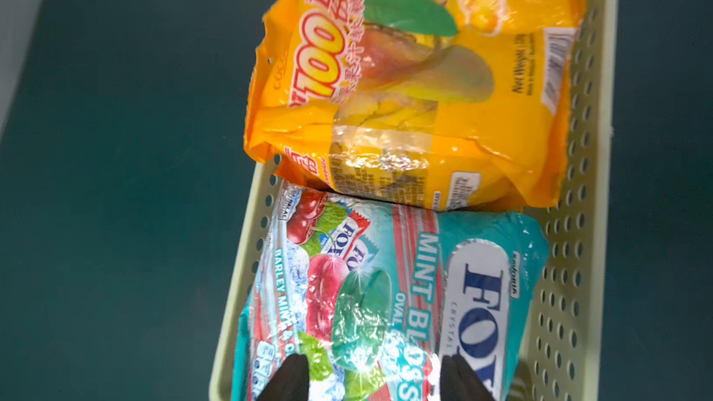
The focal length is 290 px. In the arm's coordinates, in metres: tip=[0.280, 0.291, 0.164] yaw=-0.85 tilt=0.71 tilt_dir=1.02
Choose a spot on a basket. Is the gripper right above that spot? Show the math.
Basket: pixel (571, 269)
Where the gripper would land: (393, 341)
Error right in the image ≈ 0.098 m
Error up in the image ≈ 0.035 m
Image right, in the arm's axes = (cos(yaw), sin(yaw)) = (cos(-0.85), sin(-0.85)) = (0.660, -0.751)
Image up, in the arm's axes = (-sin(yaw), cos(yaw)) = (0.751, 0.660)
Move = error right * image right + error up * image up = 0.098 * (0.660, -0.751) + 0.035 * (0.751, 0.660) = (0.091, -0.050) m
New position = tip + move = (0.280, 0.291) + (0.091, -0.050) = (0.371, 0.241) m
Distance to move = sqrt(0.091^2 + (-0.050)^2) = 0.104 m
Lined up (within 0.02 m)? 0.104 >= 0.02, so no
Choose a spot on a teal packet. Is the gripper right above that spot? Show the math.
Teal packet: pixel (371, 287)
Where the gripper would land: (393, 341)
Error right in the image ≈ -0.011 m
Error up in the image ≈ 0.024 m
Image right, in the arm's axes = (cos(yaw), sin(yaw)) = (cos(-0.85), sin(-0.85)) = (0.660, -0.751)
Image up, in the arm's axes = (-sin(yaw), cos(yaw)) = (0.751, 0.660)
Move = error right * image right + error up * image up = -0.011 * (0.660, -0.751) + 0.024 * (0.751, 0.660) = (0.011, 0.024) m
New position = tip + move = (0.280, 0.291) + (0.011, 0.024) = (0.291, 0.315) m
Distance to move = sqrt(0.011^2 + 0.024^2) = 0.026 m
Lined up (within 0.02 m)? 0.026 >= 0.02, so no
